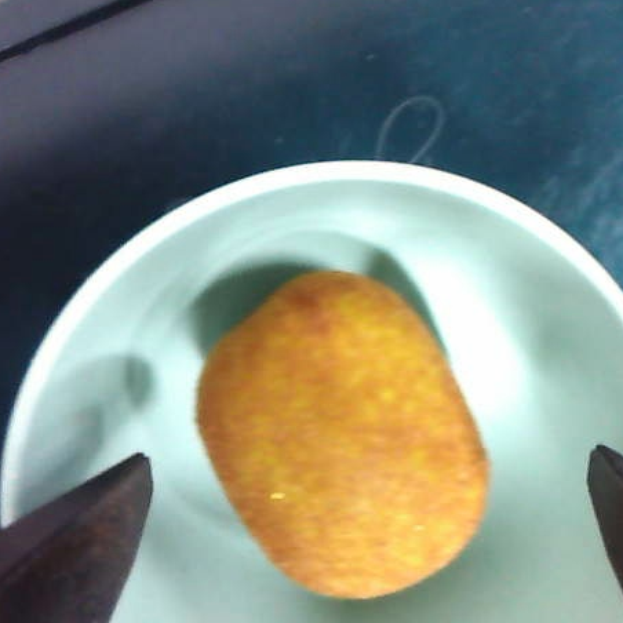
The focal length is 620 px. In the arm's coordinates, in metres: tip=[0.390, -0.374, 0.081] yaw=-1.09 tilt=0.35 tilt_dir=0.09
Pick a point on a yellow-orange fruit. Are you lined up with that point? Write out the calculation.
Yellow-orange fruit: pixel (342, 432)
Spot straight below the gripper: (377, 465)
Offset right in the image ≈ -0.007 m
Offset up in the image ≈ 0.007 m
Image right, in the arm's axes = (cos(yaw), sin(yaw)) = (cos(-1.09), sin(-1.09)) = (0.462, -0.887)
Image up, in the arm's axes = (-sin(yaw), cos(yaw)) = (0.887, 0.462)
Move = offset right * image right + offset up * image up = -0.007 * (0.462, -0.887) + 0.007 * (0.887, 0.462) = (0.003, 0.009) m
New position = tip + move = (0.390, -0.374) + (0.003, 0.009) = (0.393, -0.365) m
Length of the move = sqrt(0.003^2 + 0.009^2) = 0.009 m
Lined up (within 0.02 m)? 0.009 < 0.02, so yes
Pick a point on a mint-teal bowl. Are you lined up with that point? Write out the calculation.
Mint-teal bowl: pixel (569, 331)
Spot straight below the gripper: (377, 465)
Offset right in the image ≈ 0.044 m
Offset up in the image ≈ 0.026 m
Image right, in the arm's axes = (cos(yaw), sin(yaw)) = (cos(-1.09), sin(-1.09)) = (0.462, -0.887)
Image up, in the arm's axes = (-sin(yaw), cos(yaw)) = (0.887, 0.462)
Move = offset right * image right + offset up * image up = 0.044 * (0.462, -0.887) + 0.026 * (0.887, 0.462) = (0.043, -0.027) m
New position = tip + move = (0.390, -0.374) + (0.043, -0.027) = (0.433, -0.401) m
Length of the move = sqrt(0.043^2 + (-0.027)^2) = 0.051 m
Lined up (within 0.02 m)? 0.051 >= 0.02, so no
